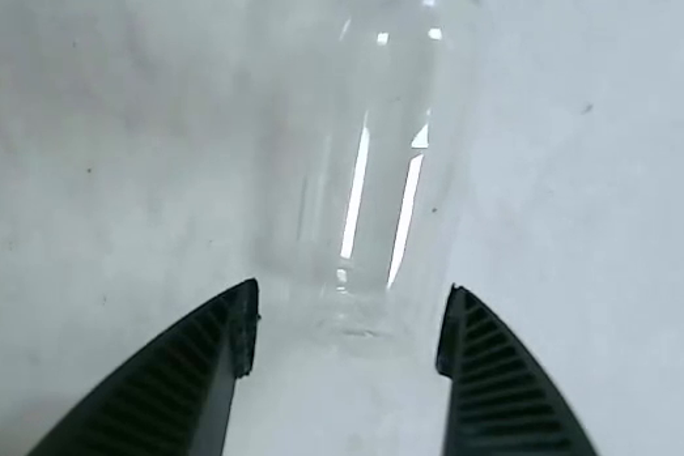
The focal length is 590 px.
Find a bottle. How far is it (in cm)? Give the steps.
Pixel: (361, 161)
Edge pixels: (278, 117), (463, 141)
Apparent size = sqrt((463 - 278)**2 + (141 - 117)**2) = 187 px
Physical size ~ 5.7 cm
Depth = focal length * physical size / apparent size = 590 * 5.7 / 187 = 18.0 cm
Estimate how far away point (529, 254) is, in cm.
19.3
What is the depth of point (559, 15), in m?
0.170
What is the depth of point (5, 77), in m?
0.175
